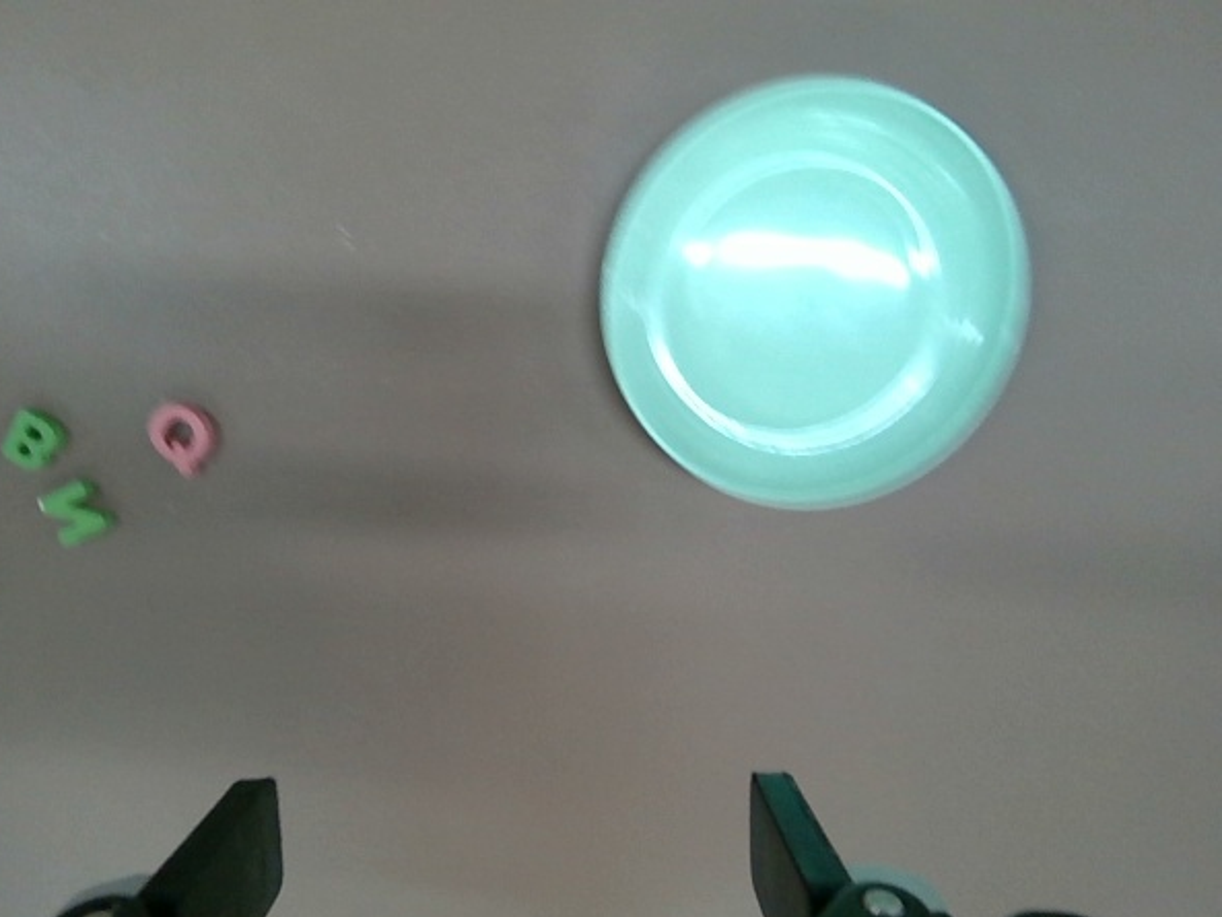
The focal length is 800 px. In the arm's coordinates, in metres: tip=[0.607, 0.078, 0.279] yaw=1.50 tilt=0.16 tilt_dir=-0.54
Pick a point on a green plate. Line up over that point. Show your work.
Green plate: pixel (817, 289)
Where the gripper would land: (580, 475)
Offset right in the image ~ 0.118 m
Offset up in the image ~ 0.097 m
Image right, in the arm's axes = (cos(yaw), sin(yaw)) = (cos(1.50), sin(1.50)) = (0.071, 0.997)
Image up, in the arm's axes = (-sin(yaw), cos(yaw)) = (-0.997, 0.071)
Move = offset right * image right + offset up * image up = 0.118 * (0.071, 0.997) + 0.097 * (-0.997, 0.071) = (-0.088, 0.125) m
Target = tip + move = (0.607, 0.078) + (-0.088, 0.125) = (0.519, 0.203) m
Length of the move = sqrt((-0.088)**2 + 0.125**2) = 0.153 m
Lined up before the move (within 0.02 m)? 0.153 >= 0.02, so no
